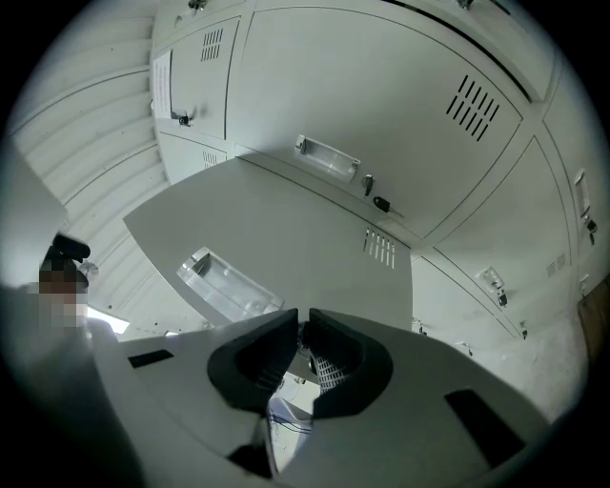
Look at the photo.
point column 409, row 122 depth: 12.5 centimeters
point column 214, row 201 depth: 18.4 centimeters
point column 240, row 128 depth: 22.8 centimeters
point column 326, row 126 depth: 17.5 centimeters
point column 429, row 252 depth: 22.4 centimeters
point column 339, row 133 depth: 17.5 centimeters
camera range to point column 295, row 172: 25.1 centimeters
